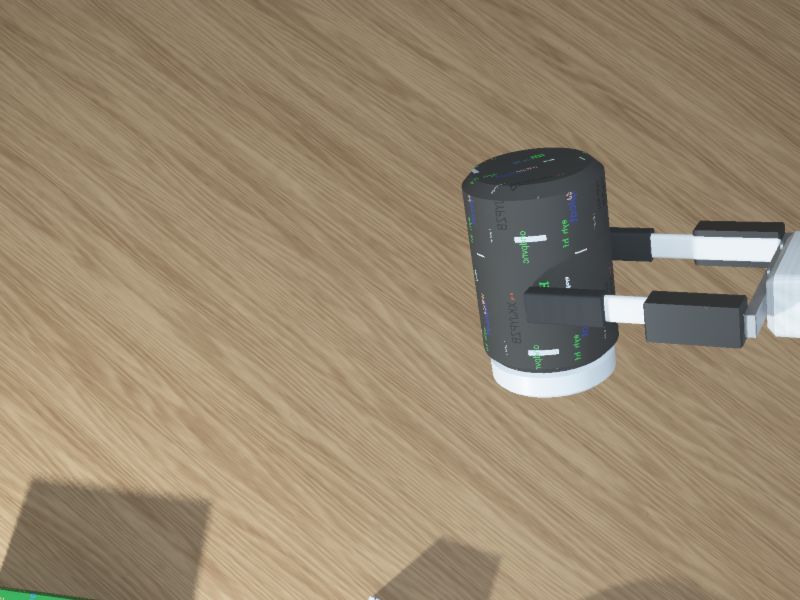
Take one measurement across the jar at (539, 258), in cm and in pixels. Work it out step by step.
Real span ≈ 13.5 cm
Edges: (530, 149), (552, 396)
Span in the image = √((552 − 530)² + (396 − 149)²) = 248 px
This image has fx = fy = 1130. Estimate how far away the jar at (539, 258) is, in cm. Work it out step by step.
Distance = focal length × real span / span in the image = 1130 × 13.5 / 248 = 61.5 cm
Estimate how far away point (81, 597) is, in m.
0.855
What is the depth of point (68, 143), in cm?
96.1
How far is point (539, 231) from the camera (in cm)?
57.2
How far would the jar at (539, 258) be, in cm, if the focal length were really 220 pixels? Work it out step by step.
Distance = focal length × real span / span in the image = 220 × 13.5 / 248 = 12.0 cm
